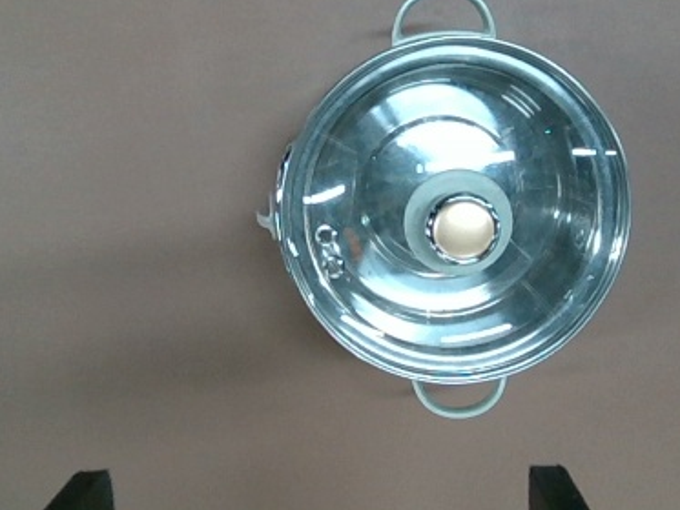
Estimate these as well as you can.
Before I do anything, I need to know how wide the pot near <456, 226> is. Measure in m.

Around 0.245 meters

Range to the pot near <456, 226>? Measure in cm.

Around 43.8 centimeters

